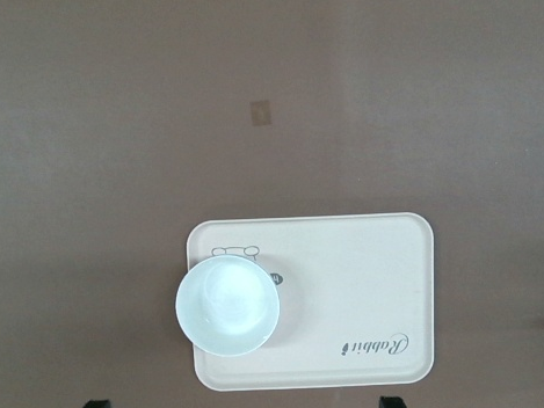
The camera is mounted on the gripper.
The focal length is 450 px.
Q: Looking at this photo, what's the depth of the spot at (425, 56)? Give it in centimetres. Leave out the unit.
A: 55.2
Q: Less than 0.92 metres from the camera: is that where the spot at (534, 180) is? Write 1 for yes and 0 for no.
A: 1
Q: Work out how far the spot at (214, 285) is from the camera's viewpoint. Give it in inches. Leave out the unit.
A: 21.5
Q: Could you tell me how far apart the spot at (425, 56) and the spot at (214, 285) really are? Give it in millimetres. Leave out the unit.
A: 378
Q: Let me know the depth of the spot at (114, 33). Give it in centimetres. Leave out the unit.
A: 55.7
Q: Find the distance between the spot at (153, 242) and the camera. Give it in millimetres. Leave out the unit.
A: 565
